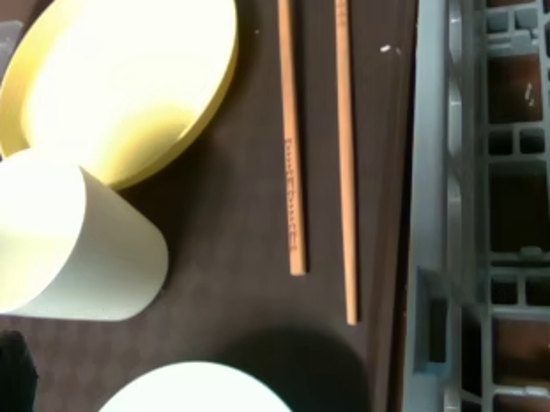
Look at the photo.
Question: Point (52, 115) or point (305, 209): which one is nearer the camera?
(A) point (305, 209)
(B) point (52, 115)
Answer: A

Question: distance from camera to point (391, 400)?
(A) 246 mm
(B) 490 mm
(C) 977 mm
Answer: A

Question: what's the real distance point (305, 209) to point (32, 9)
(A) 195 mm
(B) 129 mm
(C) 441 mm
(D) 293 mm
Answer: D

